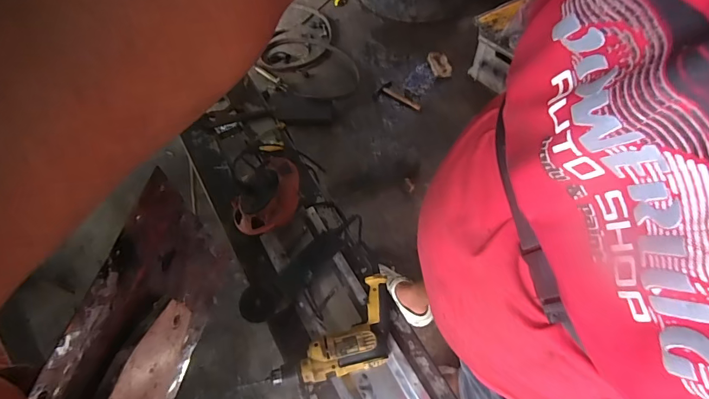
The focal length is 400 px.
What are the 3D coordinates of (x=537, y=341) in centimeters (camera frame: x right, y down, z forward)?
(13.3, 10.3, 29.0)

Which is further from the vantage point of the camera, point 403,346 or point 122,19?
point 403,346

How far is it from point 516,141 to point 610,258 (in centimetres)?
9.4

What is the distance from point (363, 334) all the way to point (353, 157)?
96.0cm

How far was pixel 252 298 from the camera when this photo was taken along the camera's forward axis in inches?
32.88

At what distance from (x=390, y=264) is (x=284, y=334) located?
26.03 inches

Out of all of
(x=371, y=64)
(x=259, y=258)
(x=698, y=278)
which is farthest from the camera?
(x=371, y=64)

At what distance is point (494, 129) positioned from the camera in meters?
0.337

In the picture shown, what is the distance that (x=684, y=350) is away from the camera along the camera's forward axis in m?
0.183

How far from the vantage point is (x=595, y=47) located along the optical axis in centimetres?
20.4

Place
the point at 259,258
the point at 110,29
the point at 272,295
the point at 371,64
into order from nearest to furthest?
the point at 110,29, the point at 272,295, the point at 259,258, the point at 371,64

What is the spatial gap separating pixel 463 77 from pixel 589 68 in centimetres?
183.2

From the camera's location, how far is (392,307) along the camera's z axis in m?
0.895

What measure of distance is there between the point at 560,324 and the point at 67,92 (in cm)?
30.5

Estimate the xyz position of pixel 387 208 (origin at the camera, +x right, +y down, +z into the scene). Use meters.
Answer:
(0.128, 0.035, 1.560)

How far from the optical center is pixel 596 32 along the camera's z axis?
0.197 metres

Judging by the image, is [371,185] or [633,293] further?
[371,185]

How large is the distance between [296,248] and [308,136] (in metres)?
0.810

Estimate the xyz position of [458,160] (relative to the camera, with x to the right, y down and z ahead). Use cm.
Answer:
(9.3, -3.5, 35.8)

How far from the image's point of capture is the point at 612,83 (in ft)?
0.626

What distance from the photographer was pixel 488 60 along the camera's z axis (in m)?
1.791

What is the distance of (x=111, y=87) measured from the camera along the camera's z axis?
0.150m

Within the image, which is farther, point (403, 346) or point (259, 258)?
point (259, 258)
